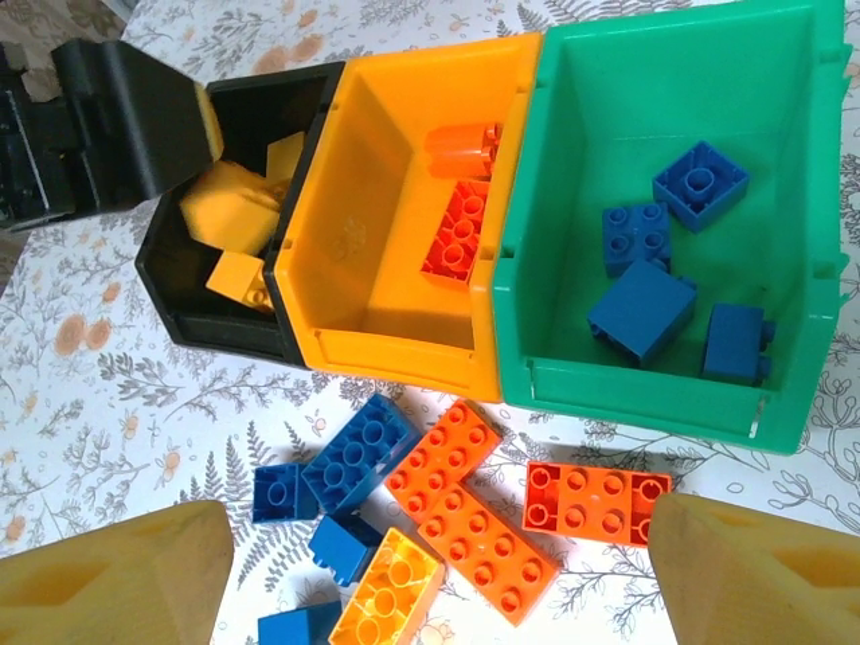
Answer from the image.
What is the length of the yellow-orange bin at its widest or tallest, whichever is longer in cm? 18.0 cm
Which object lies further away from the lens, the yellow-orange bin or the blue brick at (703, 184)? the yellow-orange bin
